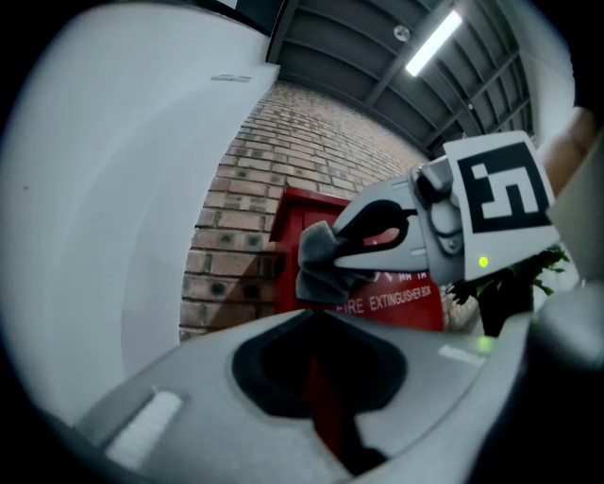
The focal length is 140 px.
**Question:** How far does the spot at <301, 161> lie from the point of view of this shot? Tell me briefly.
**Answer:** I'd say 54.3 cm.

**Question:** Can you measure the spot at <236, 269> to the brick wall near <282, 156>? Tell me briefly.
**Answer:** I get 46.0 cm.

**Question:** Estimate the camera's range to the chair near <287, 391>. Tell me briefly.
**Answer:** I can't find the chair in this picture.

